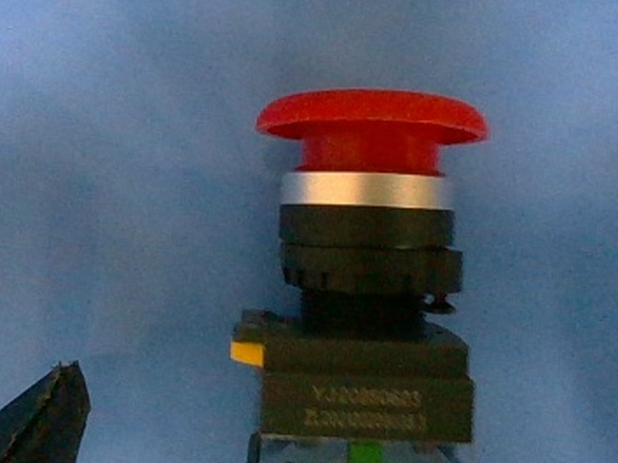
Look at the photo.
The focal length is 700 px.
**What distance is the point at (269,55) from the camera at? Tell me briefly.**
14.8cm, roughly.

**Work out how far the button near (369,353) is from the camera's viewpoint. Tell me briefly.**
10.5cm, roughly.

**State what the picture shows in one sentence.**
The picture shows a red mushroom-head push-button switch with a black body on a blue background.

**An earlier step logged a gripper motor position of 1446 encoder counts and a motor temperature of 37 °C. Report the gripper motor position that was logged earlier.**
The logged gripper motor position was 1446 encoder counts.

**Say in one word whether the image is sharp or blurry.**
Blurry

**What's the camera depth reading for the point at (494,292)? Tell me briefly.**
Somewhere near 14.4cm.

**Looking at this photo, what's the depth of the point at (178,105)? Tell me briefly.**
14.5cm.

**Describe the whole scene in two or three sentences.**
A push-button switch with a wide red mushroom-shaped head lies against a plain blue background. Below the head are a silver ring and a black body with a small yellow tab, faint printed text and a bit of green at the bottom. A dark object, probably part of the gripper, pokes in at the lower left corner.

